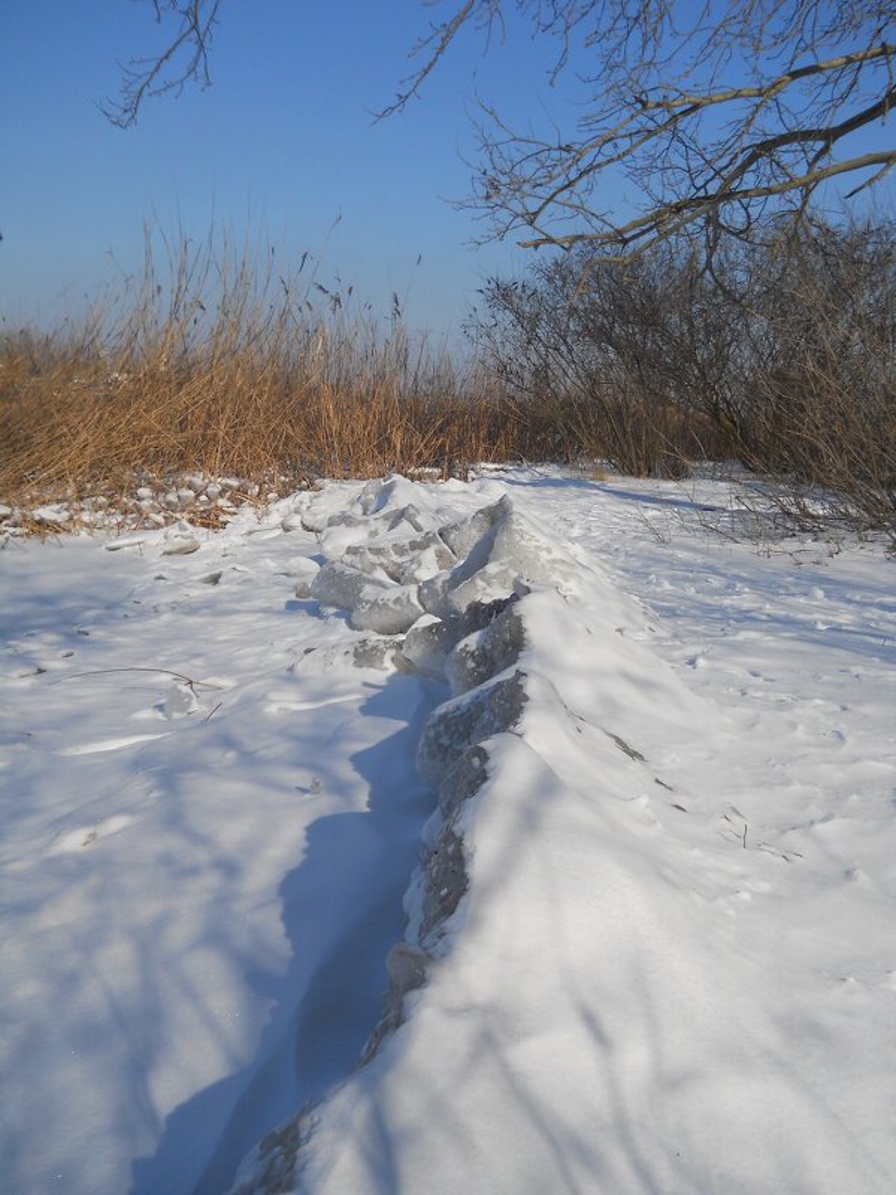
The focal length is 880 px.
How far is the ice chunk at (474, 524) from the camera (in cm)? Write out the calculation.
Edges: (440, 538), (510, 502)
Actual size ~ 30.8 cm
Size in pixels = sqrt((510 - 440)**2 + (538 - 502)**2) = 79 px
Depth = focal length * actual size / size in pixels = 880 * 30.8 / 79 = 343.1 cm
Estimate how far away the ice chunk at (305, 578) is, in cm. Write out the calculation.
Edges: (302, 556), (302, 600)
Actual size ~ 19.8 cm
Size in pixels = 600 - 556 = 44 px
Depth = focal length * actual size / size in pixels = 880 * 19.8 / 44 = 396.0 cm
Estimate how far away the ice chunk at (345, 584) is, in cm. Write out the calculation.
Edges: (323, 565), (383, 591)
Actual size ~ 24.9 cm
Size in pixels = sqrt((383 - 323)**2 + (591 - 565)**2) = 65 px
Depth = focal length * actual size / size in pixels = 880 * 24.9 / 65 = 337.1 cm
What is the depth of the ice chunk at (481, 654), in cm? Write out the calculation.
Edges: (449, 684), (523, 624)
Actual size ~ 23.4 cm
Size in pixels = sqrt((523 - 449)**2 + (684 - 624)**2) = 95 px
Depth = focal length * actual size / size in pixels = 880 * 23.4 / 95 = 216.8 cm
